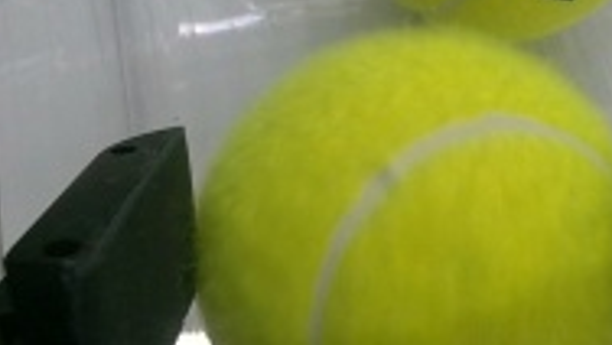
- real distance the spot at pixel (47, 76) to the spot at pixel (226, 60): 0.05 m
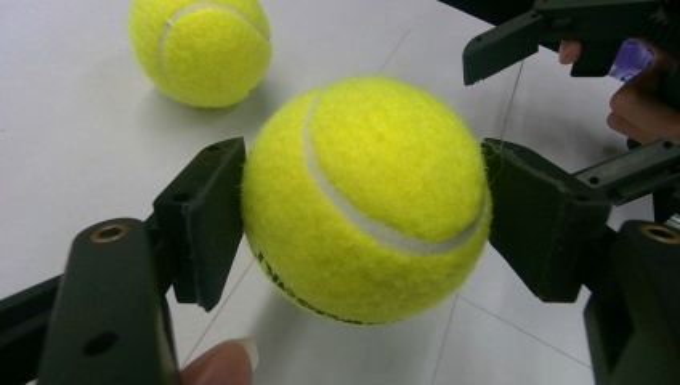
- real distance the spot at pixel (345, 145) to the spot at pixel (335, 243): 0.02 m
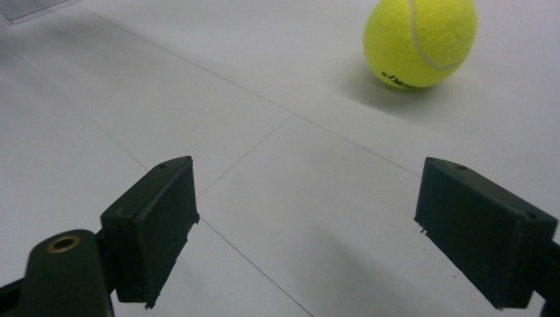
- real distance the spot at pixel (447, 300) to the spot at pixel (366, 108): 0.12 m
